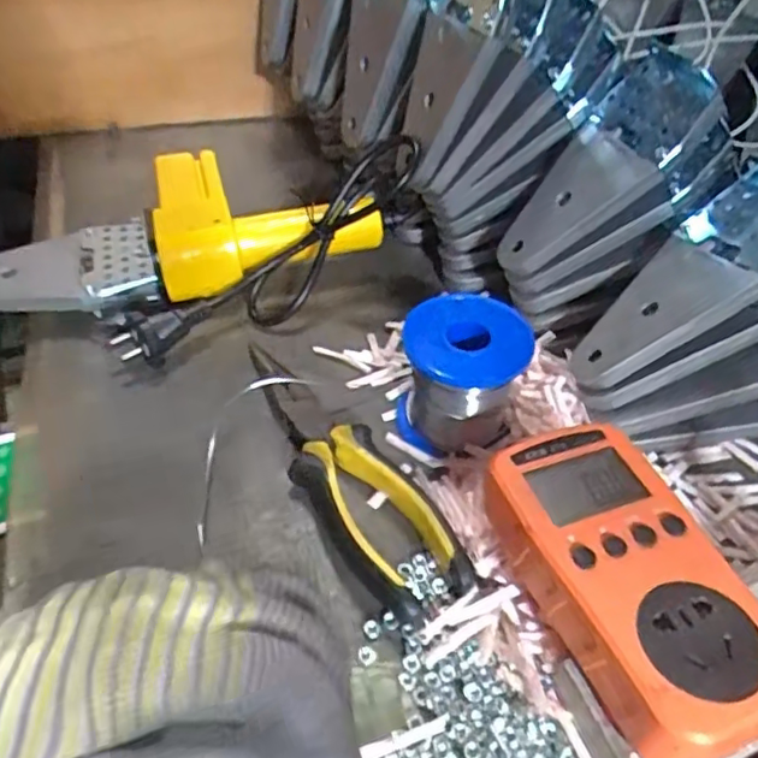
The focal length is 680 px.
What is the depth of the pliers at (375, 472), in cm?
32.8
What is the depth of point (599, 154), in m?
0.360
